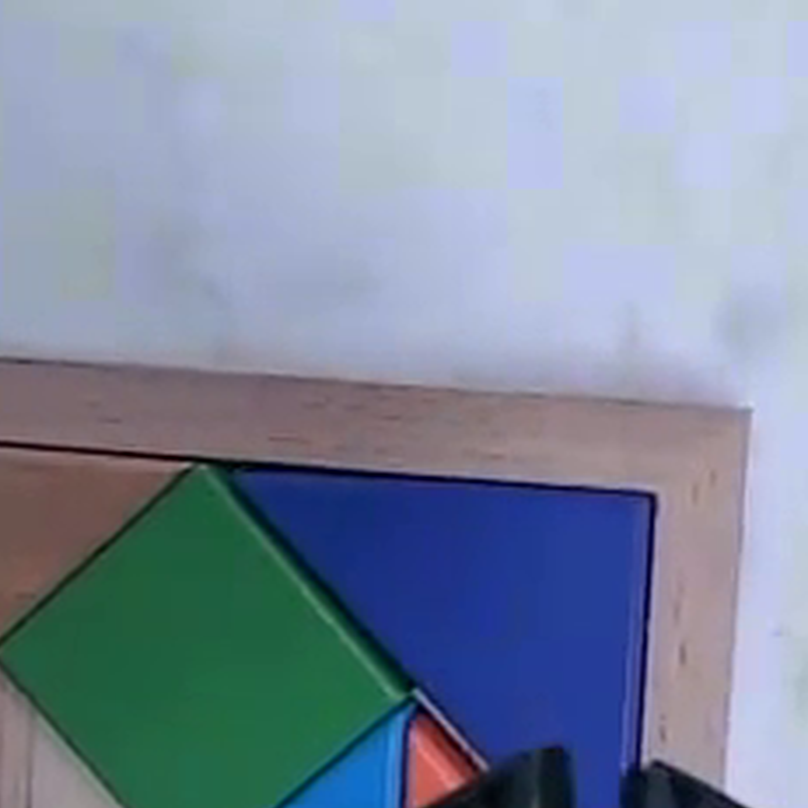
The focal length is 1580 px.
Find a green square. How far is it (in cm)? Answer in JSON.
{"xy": [204, 676], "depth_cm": 18.8}
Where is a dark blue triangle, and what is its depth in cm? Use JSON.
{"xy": [505, 596], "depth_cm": 18.2}
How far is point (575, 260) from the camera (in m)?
0.179
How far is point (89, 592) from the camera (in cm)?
18.8
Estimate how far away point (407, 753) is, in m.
0.186
